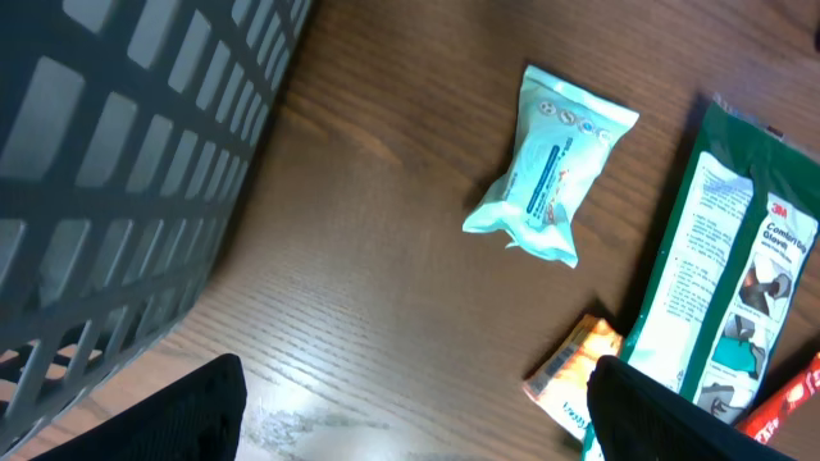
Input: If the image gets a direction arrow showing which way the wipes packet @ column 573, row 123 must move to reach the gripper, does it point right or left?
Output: Left
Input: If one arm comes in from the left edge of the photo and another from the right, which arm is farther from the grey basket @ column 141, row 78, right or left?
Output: Right
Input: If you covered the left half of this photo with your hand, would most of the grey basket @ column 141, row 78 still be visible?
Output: No
